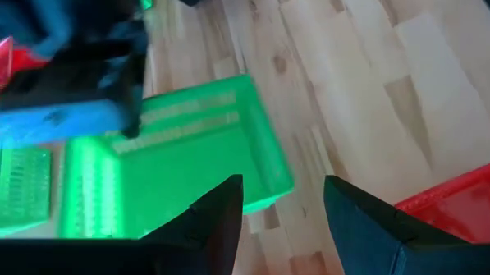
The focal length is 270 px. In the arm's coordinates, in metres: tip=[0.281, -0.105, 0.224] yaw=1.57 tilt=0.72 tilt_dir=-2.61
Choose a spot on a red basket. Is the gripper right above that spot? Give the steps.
Red basket: at (473, 206)
Spot straight below the gripper: (354, 203)
Offset right in the image ~ 0.117 m
Offset up in the image ~ -0.005 m
Image right, in the arm's axes = (cos(yaw), sin(yaw)) = (cos(1.57), sin(1.57)) = (0.001, 1.000)
Image up, in the arm's axes = (-sin(yaw), cos(yaw)) = (-1.000, 0.001)
Move = offset right * image right + offset up * image up = 0.117 * (0.001, 1.000) + (-0.005) * (-1.000, 0.001) = (0.005, 0.117) m
Target = tip + move = (0.281, -0.105) + (0.005, 0.117) = (0.286, 0.012) m
Distance to move = sqrt(0.005**2 + 0.117**2) = 0.117 m
Lined up (within 0.02 m)? 0.117 >= 0.02, so no
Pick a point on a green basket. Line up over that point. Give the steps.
Green basket: at (25, 162)
Spot straight below the gripper: (354, 203)
Offset right in the image ~ -0.349 m
Offset up in the image ~ 0.046 m
Image right, in the arm's axes = (cos(yaw), sin(yaw)) = (cos(1.57), sin(1.57)) = (0.001, 1.000)
Image up, in the arm's axes = (-sin(yaw), cos(yaw)) = (-1.000, 0.001)
Move = offset right * image right + offset up * image up = -0.349 * (0.001, 1.000) + 0.046 * (-1.000, 0.001) = (-0.046, -0.349) m
Target = tip + move = (0.281, -0.105) + (-0.046, -0.349) = (0.235, -0.454) m
Distance to move = sqrt((-0.046)**2 + (-0.349)**2) = 0.352 m
Already lined up (within 0.02 m)? 0.352 >= 0.02, so no
